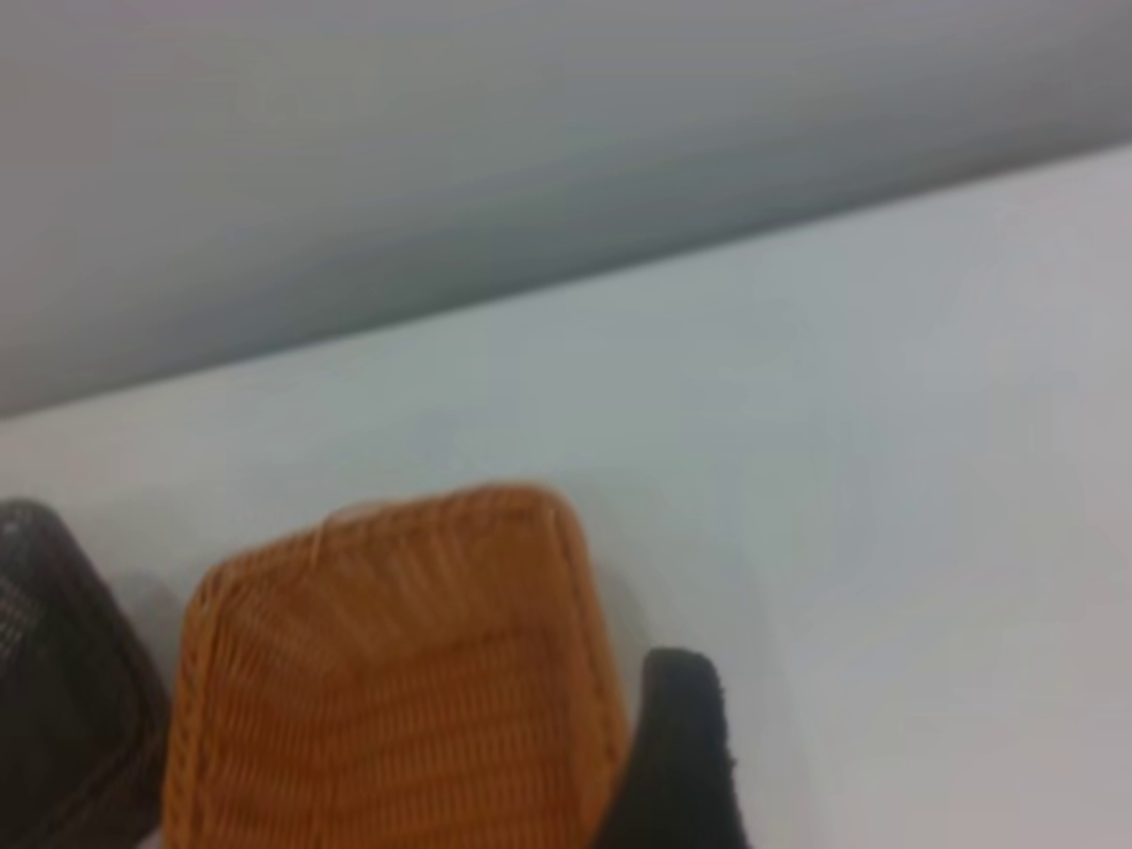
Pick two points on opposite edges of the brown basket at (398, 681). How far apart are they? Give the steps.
Actual span ≈ 20.2 cm
Edges: (181, 667), (612, 667)
Span in pixels = 612 - 181 = 431 px
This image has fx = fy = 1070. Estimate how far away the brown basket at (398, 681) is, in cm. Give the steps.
Depth = focal length * actual span / span in pixels = 1070 * 20.2 / 431 = 50.1 cm
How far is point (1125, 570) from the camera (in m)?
0.501
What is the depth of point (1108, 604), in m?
0.494
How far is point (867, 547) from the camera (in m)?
0.539
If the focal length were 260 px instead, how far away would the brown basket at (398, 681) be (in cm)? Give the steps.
Depth = focal length * actual span / span in pixels = 260 * 20.2 / 431 = 12.2 cm
